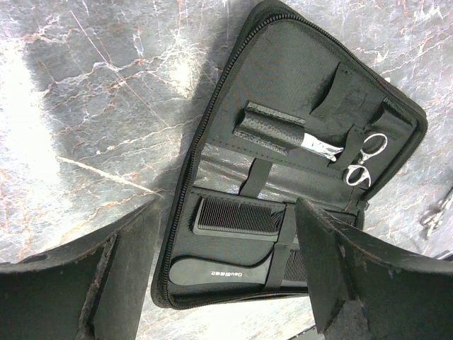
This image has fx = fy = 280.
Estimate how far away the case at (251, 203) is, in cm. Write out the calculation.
True size ~ 21.2 cm
Opposite edges: (183, 308), (351, 53)
Size in the image = sqrt((351 - 183)**2 + (308 - 53)**2) = 305 px
Distance from the camera = focal length * true size / size in the image = 280 * 21.2 / 305 = 19.5 cm
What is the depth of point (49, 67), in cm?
13.2
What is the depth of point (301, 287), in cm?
26.7
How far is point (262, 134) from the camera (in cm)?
19.1
